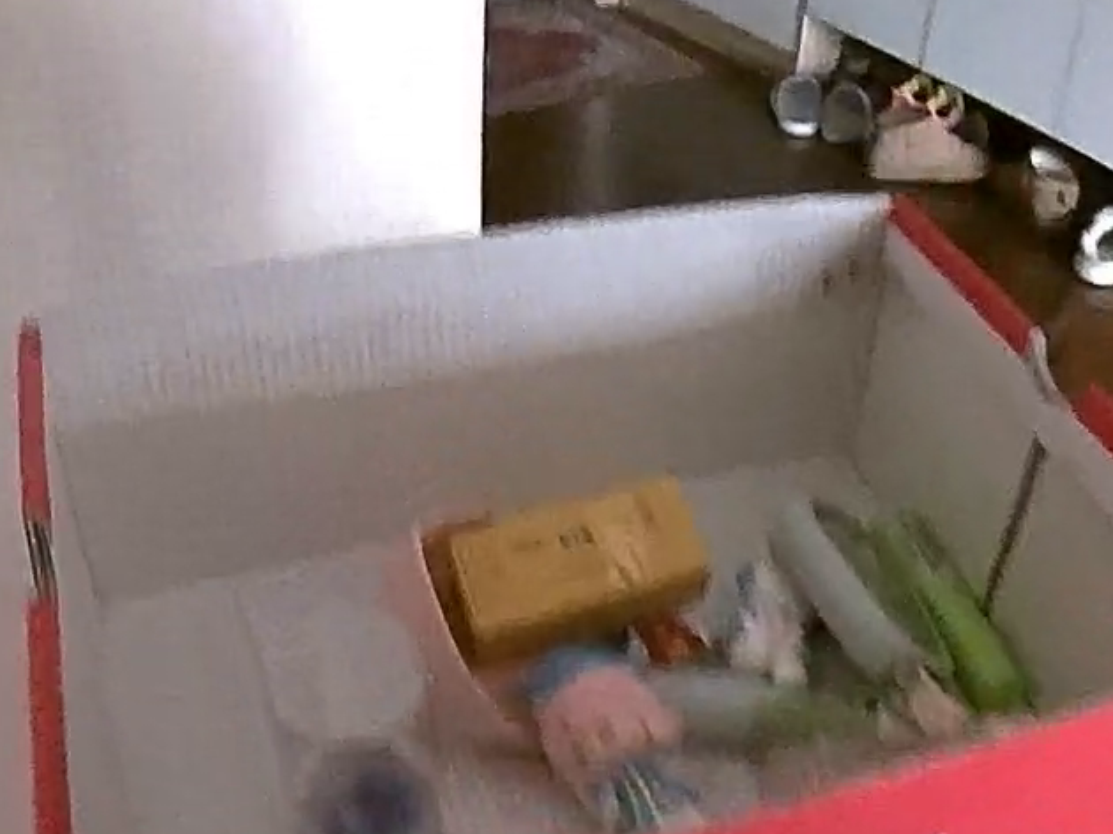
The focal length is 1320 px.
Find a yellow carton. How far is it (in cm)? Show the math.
Position in the image: (567, 561)
Opposite edges: (449, 605), (700, 537)
Apparent size = √((700 - 449)² + (605 - 537)²) = 260 px
True size ≈ 7.3 cm
Distance from the camera = focal length × true size / apparent size = 1320 × 7.3 / 260 = 37.1 cm
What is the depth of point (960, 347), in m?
0.397
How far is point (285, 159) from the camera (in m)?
1.178
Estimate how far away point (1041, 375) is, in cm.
35.8
